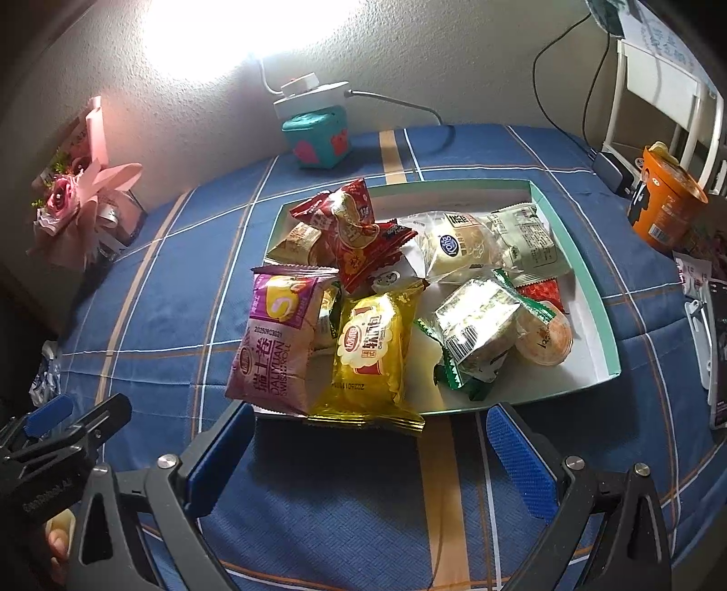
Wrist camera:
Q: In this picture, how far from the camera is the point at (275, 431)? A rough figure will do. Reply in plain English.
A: The point at (275, 431) lies at roughly 20 centimeters from the camera.
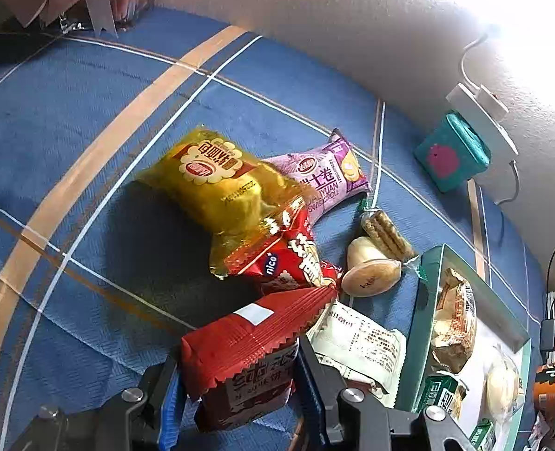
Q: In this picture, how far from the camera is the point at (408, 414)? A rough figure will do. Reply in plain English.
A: The point at (408, 414) lies at roughly 7 centimeters from the camera.
